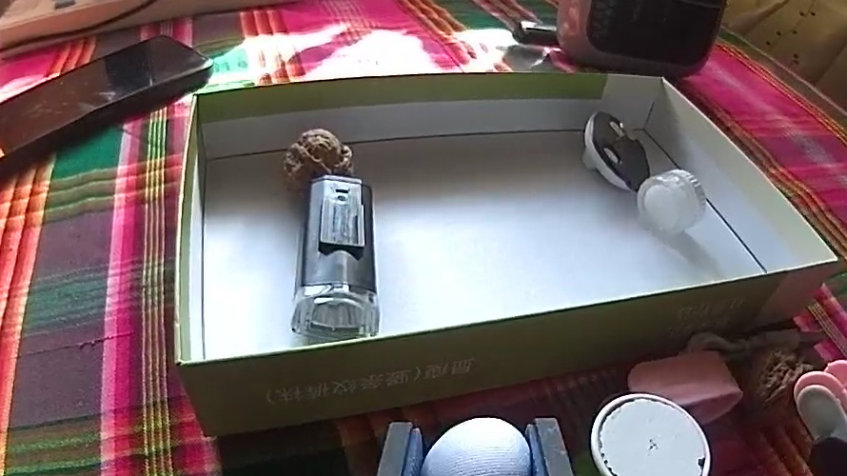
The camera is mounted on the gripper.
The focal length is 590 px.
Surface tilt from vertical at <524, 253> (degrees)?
89 degrees
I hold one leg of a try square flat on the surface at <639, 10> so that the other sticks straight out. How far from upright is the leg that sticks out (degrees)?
86 degrees
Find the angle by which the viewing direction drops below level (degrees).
42 degrees
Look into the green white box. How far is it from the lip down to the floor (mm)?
35 mm
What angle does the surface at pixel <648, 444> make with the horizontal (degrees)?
1 degree
